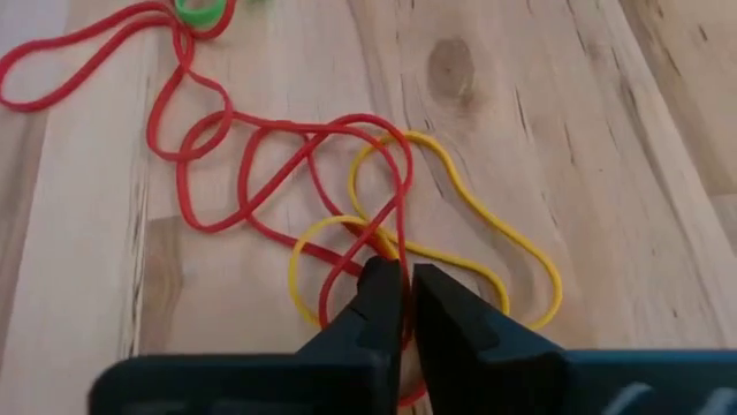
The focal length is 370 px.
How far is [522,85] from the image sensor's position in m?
0.126

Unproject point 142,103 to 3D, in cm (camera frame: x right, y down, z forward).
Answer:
(-8.8, -3.9, 13.9)

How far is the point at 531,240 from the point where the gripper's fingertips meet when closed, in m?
0.036

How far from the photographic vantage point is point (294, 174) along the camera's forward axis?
0.124m

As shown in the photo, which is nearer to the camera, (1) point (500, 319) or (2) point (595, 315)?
(1) point (500, 319)

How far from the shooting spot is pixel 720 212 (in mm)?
106

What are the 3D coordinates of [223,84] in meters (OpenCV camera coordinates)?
(-0.057, -0.046, 0.138)

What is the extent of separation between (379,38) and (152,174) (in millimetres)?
95

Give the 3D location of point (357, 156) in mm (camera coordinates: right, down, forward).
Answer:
(-6, -17, 123)

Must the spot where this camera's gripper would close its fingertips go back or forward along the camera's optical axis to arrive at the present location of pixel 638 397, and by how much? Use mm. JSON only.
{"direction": "back", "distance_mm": 73}

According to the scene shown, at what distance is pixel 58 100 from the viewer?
0.470ft

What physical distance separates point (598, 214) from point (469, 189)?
0.038 m

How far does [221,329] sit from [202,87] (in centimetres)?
8.8

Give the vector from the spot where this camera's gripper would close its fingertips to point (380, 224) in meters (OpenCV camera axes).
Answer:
(-0.009, -0.014, 0.006)

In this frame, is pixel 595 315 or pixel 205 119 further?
pixel 205 119

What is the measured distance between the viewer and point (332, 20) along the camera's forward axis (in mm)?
143

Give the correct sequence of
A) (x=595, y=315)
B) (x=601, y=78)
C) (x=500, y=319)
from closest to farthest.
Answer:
(x=500, y=319) < (x=595, y=315) < (x=601, y=78)

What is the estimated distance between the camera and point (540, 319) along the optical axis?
0.331 ft

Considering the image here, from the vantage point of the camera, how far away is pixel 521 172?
0.116 m

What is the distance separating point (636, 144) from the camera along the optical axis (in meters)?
0.115

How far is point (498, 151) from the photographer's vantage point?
0.391ft

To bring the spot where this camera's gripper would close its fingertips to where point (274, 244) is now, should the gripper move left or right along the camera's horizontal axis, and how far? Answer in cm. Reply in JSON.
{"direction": "left", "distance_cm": 4.2}

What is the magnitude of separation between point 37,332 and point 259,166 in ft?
0.281

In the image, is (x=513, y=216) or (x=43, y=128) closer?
(x=513, y=216)

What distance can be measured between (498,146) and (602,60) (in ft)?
0.162

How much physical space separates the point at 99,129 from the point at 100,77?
0.024 metres

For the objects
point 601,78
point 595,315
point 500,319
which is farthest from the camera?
point 601,78
